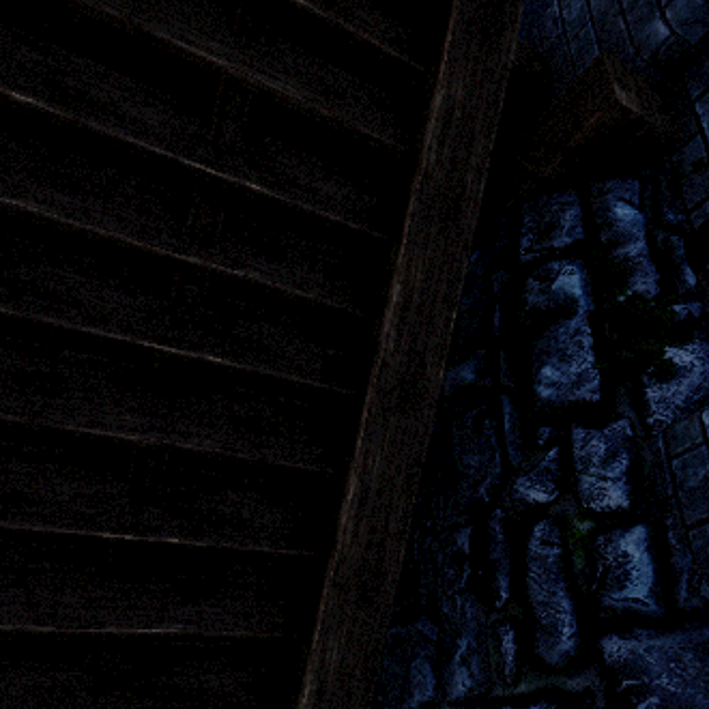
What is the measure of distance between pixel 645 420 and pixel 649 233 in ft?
3.38

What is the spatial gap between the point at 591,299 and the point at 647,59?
52.2 inches

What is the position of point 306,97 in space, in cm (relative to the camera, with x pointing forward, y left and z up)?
(317, 18, 110)

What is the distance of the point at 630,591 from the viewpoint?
94.8 inches

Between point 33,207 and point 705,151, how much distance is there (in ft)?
9.65

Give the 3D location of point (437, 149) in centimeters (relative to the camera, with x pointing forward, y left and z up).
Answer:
(328, -41, 94)

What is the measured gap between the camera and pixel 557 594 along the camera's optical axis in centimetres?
261

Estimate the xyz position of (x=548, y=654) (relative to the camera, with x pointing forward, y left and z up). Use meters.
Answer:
(2.54, -0.77, -1.19)

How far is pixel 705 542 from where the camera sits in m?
2.37

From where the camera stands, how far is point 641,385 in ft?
9.41

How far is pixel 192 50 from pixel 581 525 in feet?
8.11

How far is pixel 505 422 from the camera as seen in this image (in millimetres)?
3189

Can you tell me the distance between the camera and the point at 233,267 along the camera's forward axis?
122 inches

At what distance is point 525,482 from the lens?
297 cm

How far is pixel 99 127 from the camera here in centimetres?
288

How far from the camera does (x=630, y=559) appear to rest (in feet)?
8.12
